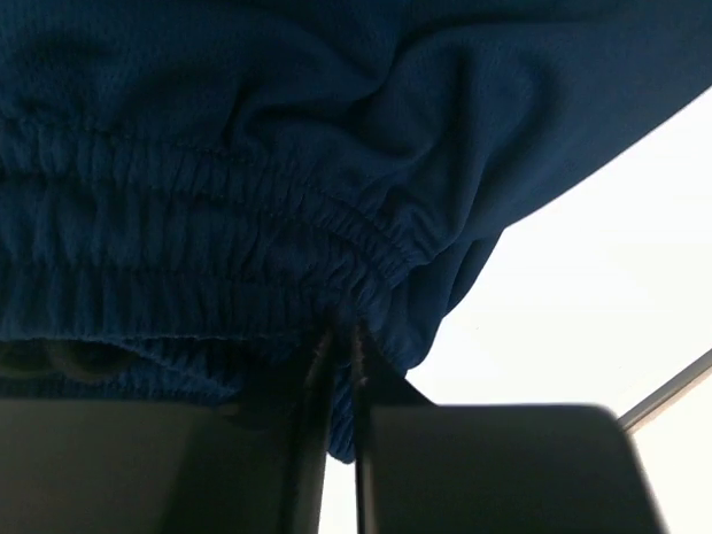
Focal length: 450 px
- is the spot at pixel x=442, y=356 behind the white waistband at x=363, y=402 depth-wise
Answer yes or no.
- I can't answer that: there isn't a white waistband in the photo.
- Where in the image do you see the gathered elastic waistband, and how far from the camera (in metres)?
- x=200, y=222, 0.114 m
